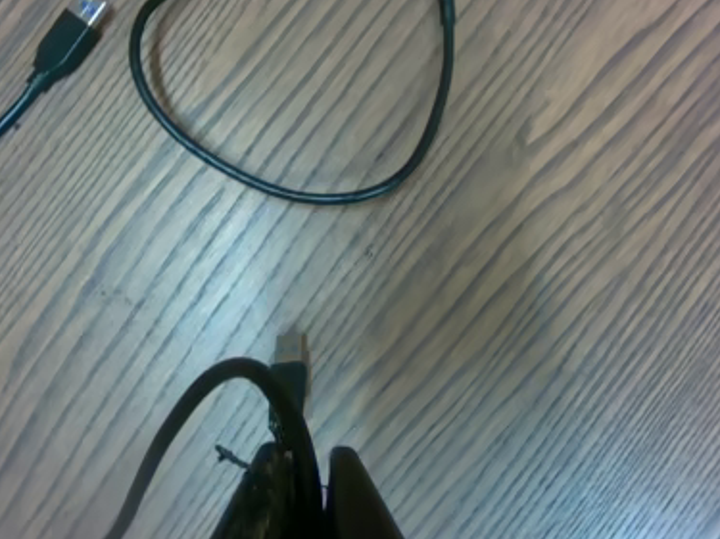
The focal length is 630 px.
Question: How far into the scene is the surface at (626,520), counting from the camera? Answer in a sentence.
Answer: Looking through the camera, the surface at (626,520) is about 27.1 cm away.

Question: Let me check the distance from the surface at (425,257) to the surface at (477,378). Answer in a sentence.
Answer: The segment joining the surface at (425,257) and the surface at (477,378) has a length of 5.5 cm.

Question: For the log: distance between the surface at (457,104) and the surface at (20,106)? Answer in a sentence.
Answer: Measured point to point, the surface at (457,104) and the surface at (20,106) are 18.7 cm apart.

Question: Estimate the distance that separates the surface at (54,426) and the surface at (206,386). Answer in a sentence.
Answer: A string stretched from the surface at (54,426) to the surface at (206,386) would measure 6.7 cm.

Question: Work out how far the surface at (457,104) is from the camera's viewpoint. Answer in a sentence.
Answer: The camera is separated from the surface at (457,104) by 26.6 cm.

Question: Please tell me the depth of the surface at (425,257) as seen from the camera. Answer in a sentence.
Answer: The camera sees the surface at (425,257) at a depth of 26.6 cm.

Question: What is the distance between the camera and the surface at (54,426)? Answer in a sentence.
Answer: The surface at (54,426) is at a depth of 26.0 cm.

